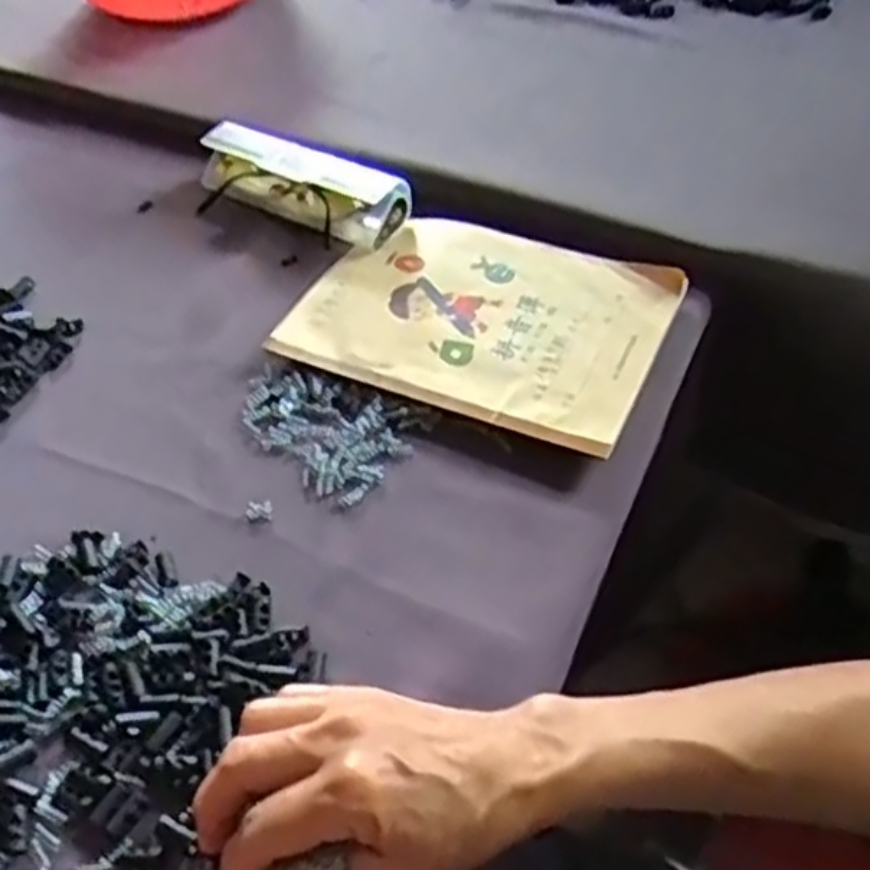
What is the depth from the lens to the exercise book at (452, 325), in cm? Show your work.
Edge pixels: (323, 272), (649, 373)
True size across the line of sight: about 19.8 cm
Size in the image = sqrt((649 - 323)^2 + (373 - 272)^2) = 341 px
Focal length: about 910 px
Depth = focal length * true size / size in the image = 910 * 19.8 / 341 = 52.8 cm
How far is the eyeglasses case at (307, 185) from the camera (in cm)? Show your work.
Edge pixels: (200, 143), (411, 215)
True size across the line of sight: about 14.7 cm
Size in the image = sqrt((411 - 200)^2 + (215 - 143)^2) = 223 px
Depth = focal length * true size / size in the image = 910 * 14.7 / 223 = 60.0 cm
